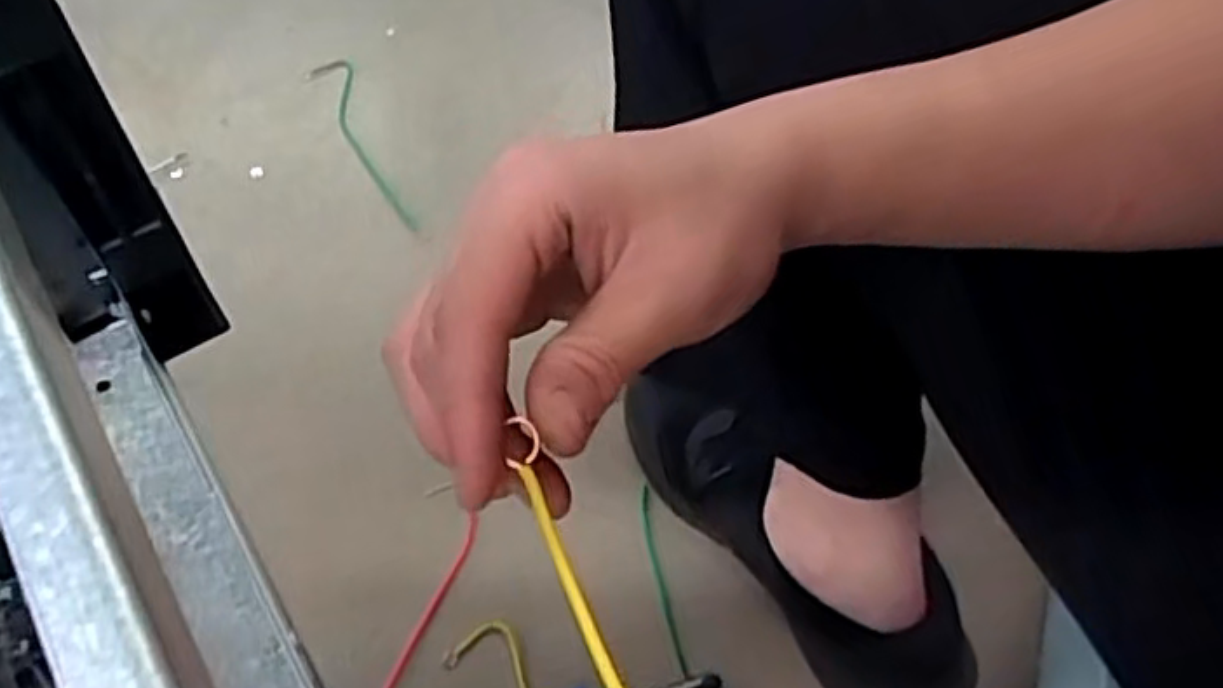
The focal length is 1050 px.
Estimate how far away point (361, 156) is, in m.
0.99
